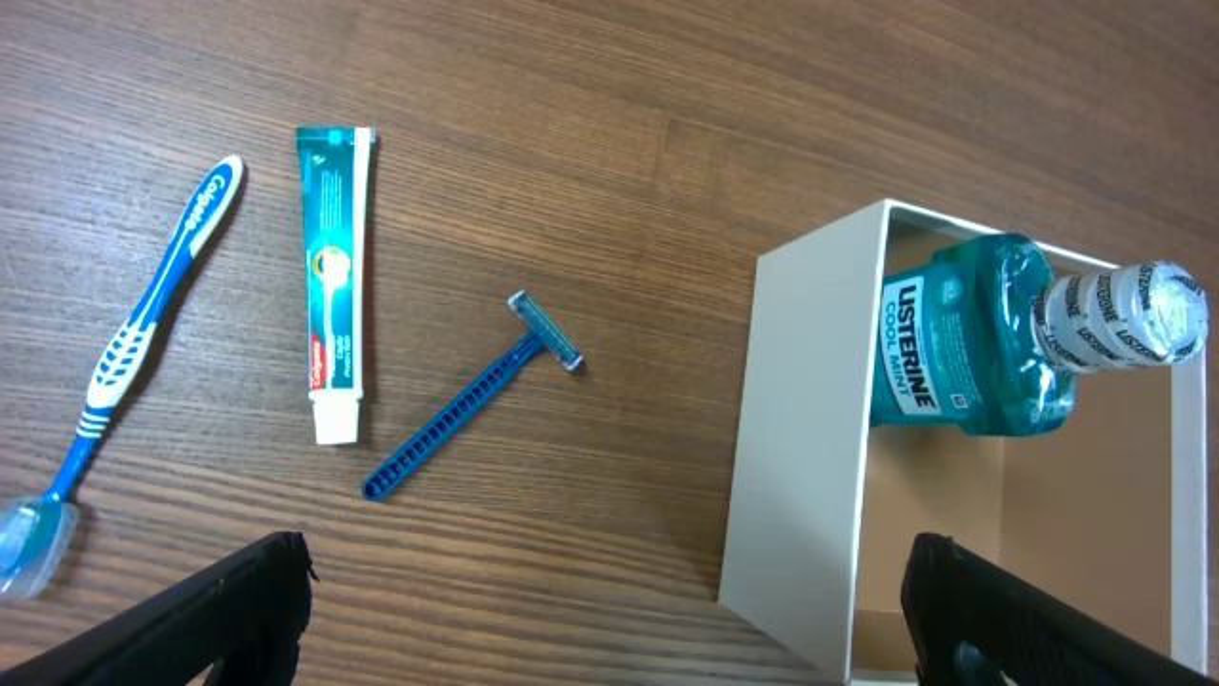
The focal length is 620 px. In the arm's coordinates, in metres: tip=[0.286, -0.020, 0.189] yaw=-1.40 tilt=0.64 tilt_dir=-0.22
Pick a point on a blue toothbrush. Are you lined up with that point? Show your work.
Blue toothbrush: at (35, 517)
Going straight down, the gripper lands at: (489, 471)
Error right in the image ≈ -0.168 m
Error up in the image ≈ -0.014 m
Image right, in the arm's axes = (cos(yaw), sin(yaw)) = (cos(-1.40), sin(-1.40)) = (0.170, -0.985)
Image up, in the arm's axes = (-sin(yaw), cos(yaw)) = (0.985, 0.170)
Move = error right * image right + error up * image up = -0.168 * (0.170, -0.985) + (-0.014) * (0.985, 0.170) = (-0.042, 0.163) m
Target = tip + move = (0.286, -0.020) + (-0.042, 0.163) = (0.244, 0.143) m
Length of the move = sqrt((-0.042)^2 + 0.163^2) = 0.168 m
Lined up (within 0.02 m)? 0.168 >= 0.02, so no
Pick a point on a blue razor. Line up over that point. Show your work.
Blue razor: at (543, 340)
Going straight down, the gripper lands at: (489, 471)
Error right in the image ≈ 0.022 m
Error up in the image ≈ 0.061 m
Image right, in the arm's axes = (cos(yaw), sin(yaw)) = (cos(-1.40), sin(-1.40)) = (0.170, -0.985)
Image up, in the arm's axes = (-sin(yaw), cos(yaw)) = (0.985, 0.170)
Move = error right * image right + error up * image up = 0.022 * (0.170, -0.985) + 0.061 * (0.985, 0.170) = (0.064, -0.011) m
Target = tip + move = (0.286, -0.020) + (0.064, -0.011) = (0.350, -0.031) m
Length of the move = sqrt(0.064^2 + (-0.011)^2) = 0.065 m
Lined up before the move (within 0.02 m)? 0.065 >= 0.02, so no
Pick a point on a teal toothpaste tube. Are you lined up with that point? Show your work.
Teal toothpaste tube: at (332, 145)
Going straight down, the gripper lands at: (489, 471)
Error right in the image ≈ -0.076 m
Error up in the image ≈ 0.146 m
Image right, in the arm's axes = (cos(yaw), sin(yaw)) = (cos(-1.40), sin(-1.40)) = (0.170, -0.985)
Image up, in the arm's axes = (-sin(yaw), cos(yaw)) = (0.985, 0.170)
Move = error right * image right + error up * image up = -0.076 * (0.170, -0.985) + 0.146 * (0.985, 0.170) = (0.131, 0.100) m
Target = tip + move = (0.286, -0.020) + (0.131, 0.100) = (0.417, 0.080) m
Length of the move = sqrt(0.131^2 + 0.100^2) = 0.165 m
Lined up (within 0.02 m)? 0.165 >= 0.02, so no
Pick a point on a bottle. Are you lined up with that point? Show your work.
Bottle: at (993, 332)
Going straight down, the gripper lands at: (489, 471)
Error right in the image ≈ 0.163 m
Error up in the image ≈ 0.055 m
Image right, in the arm's axes = (cos(yaw), sin(yaw)) = (cos(-1.40), sin(-1.40)) = (0.170, -0.985)
Image up, in the arm's axes = (-sin(yaw), cos(yaw)) = (0.985, 0.170)
Move = error right * image right + error up * image up = 0.163 * (0.170, -0.985) + 0.055 * (0.985, 0.170) = (0.082, -0.151) m
Target = tip + move = (0.286, -0.020) + (0.082, -0.151) = (0.368, -0.171) m
Length of the move = sqrt(0.082^2 + (-0.151)^2) = 0.172 m
Lined up (within 0.02 m)? 0.172 >= 0.02, so no
